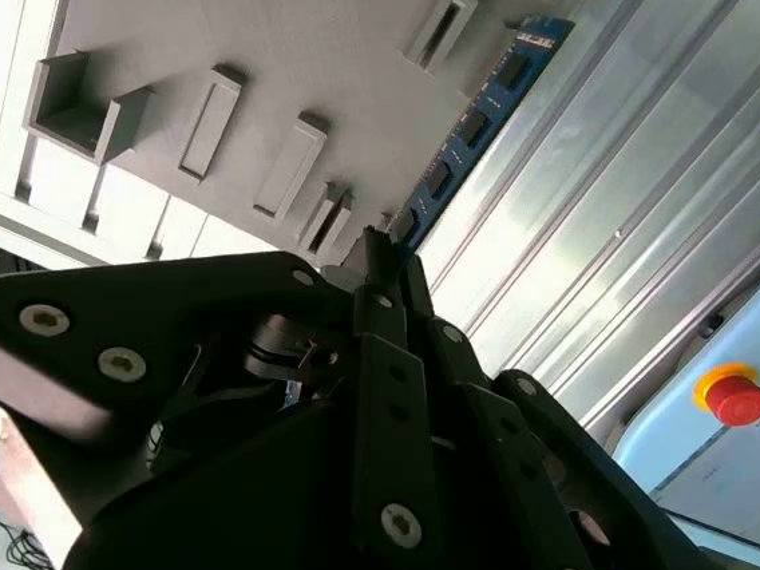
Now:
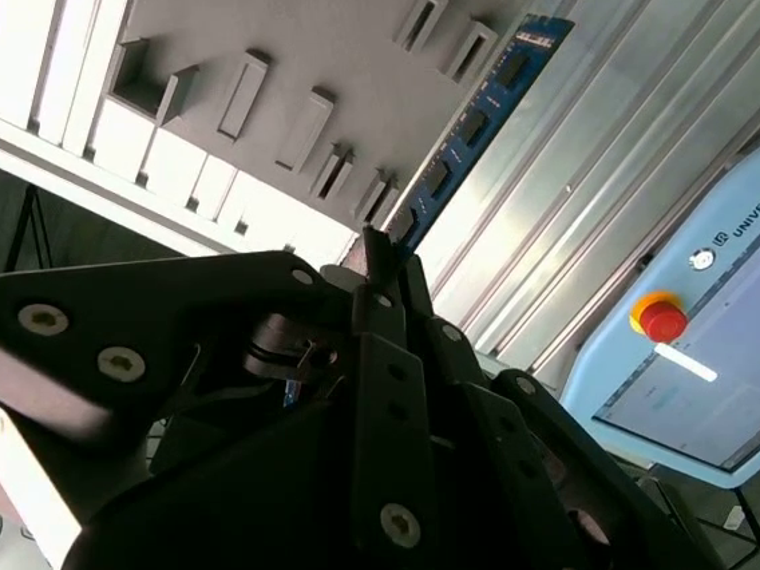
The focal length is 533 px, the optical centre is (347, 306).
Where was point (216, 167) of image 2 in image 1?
[180, 211]
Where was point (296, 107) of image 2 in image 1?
[278, 138]
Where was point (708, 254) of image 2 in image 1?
out of view
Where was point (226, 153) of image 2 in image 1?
[192, 194]
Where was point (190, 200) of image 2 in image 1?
[152, 246]
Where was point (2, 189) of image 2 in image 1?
out of view
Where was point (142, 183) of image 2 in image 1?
[91, 228]
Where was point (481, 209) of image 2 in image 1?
[510, 260]
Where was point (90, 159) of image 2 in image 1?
[24, 199]
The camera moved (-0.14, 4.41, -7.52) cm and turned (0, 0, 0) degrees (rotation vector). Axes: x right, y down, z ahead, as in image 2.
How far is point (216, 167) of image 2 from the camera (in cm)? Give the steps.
Match in image 1: (180, 211)
Lens distortion: small
With the camera's turn undone = (180, 211) rotated by (0, 0, 0) degrees = (180, 211)
Disparity in y = 211 - 167 = 44 px
Pixels from centre = 211 - 306 = -95 px
Depth = (focal length * move down - pixels from centre * move ahead) / disparity = (533 * 4.41 - (-95) * (-7.52)) / 44 = (2350.53 - 714.4) / 44 = 1636.13 / 44 = 37.2 cm
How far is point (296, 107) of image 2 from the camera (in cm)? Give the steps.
Match in image 1: (278, 138)
Lens distortion: small
With the camera's turn undone = (278, 138) rotated by (0, 0, 0) degrees = (278, 138)
Disparity in y = 138 - 107 = 31 px
Pixels from centre = 138 - 306 = -168 px
Depth = (focal length * move down - pixels from centre * move ahead) / disparity = (533 * 4.41 - (-168) * (-7.52)) / 31 = (2350.53 - 1263.36) / 31 = 1087.17 / 31 = 35.1 cm
